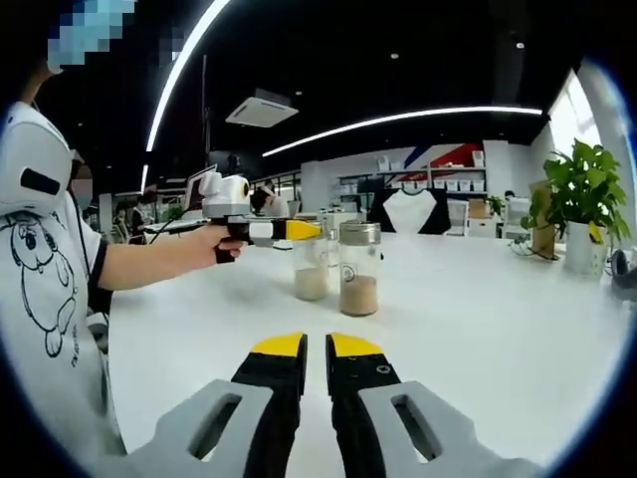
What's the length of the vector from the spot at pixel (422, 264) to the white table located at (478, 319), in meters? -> 0.287 m
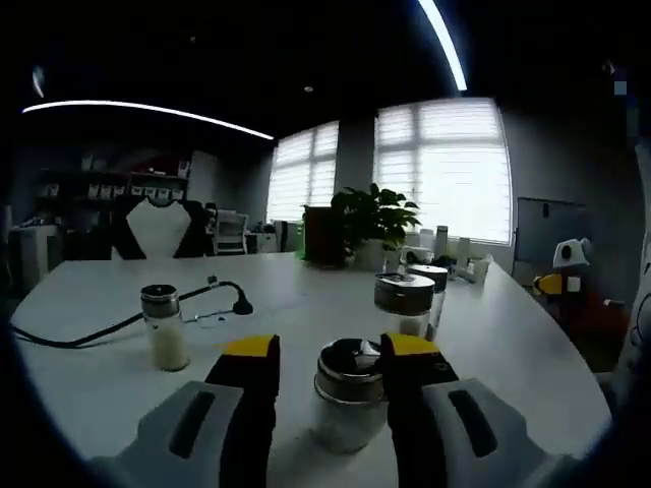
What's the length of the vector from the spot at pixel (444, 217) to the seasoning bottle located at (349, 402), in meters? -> 2.470 m
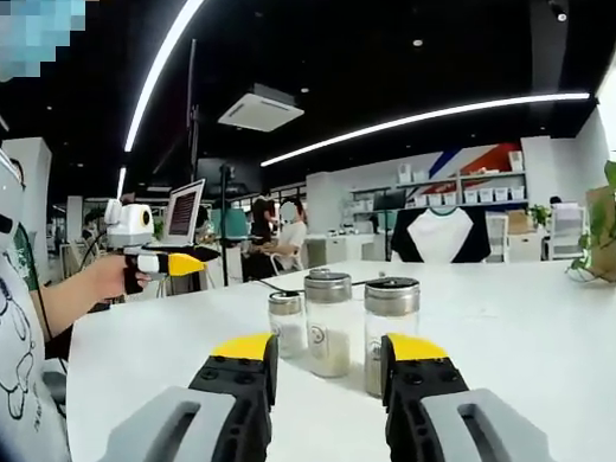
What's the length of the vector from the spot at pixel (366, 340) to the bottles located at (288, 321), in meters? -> 0.126 m
